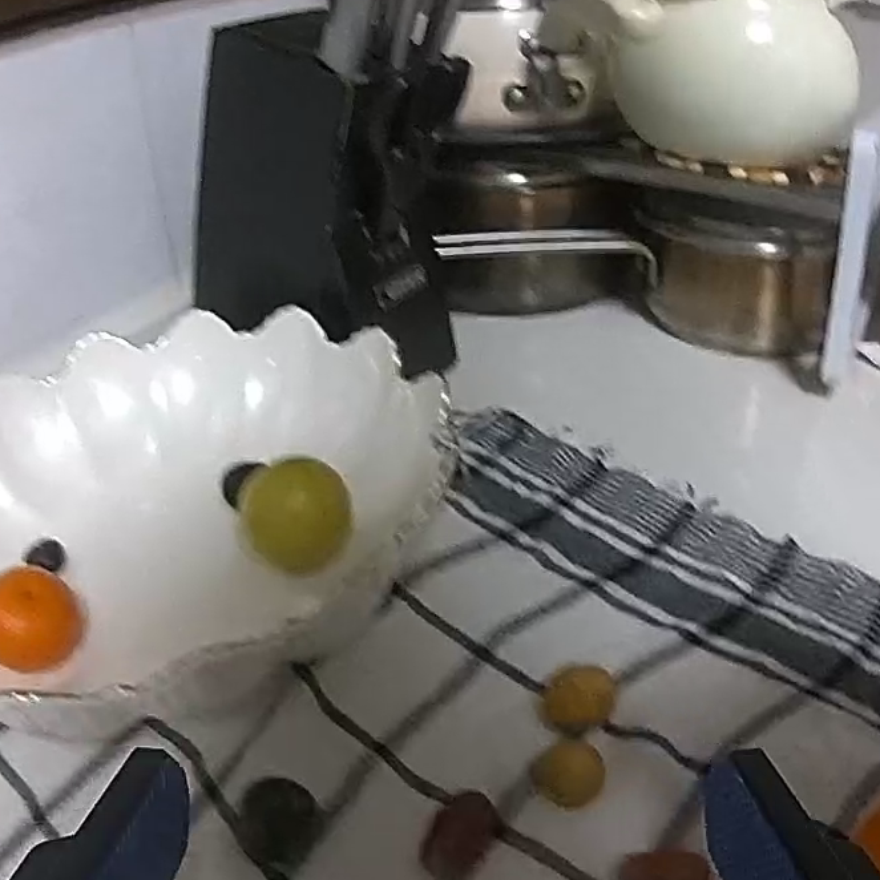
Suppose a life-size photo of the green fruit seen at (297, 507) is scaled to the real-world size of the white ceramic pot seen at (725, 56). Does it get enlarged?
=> yes
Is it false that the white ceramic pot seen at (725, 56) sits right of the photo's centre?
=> no
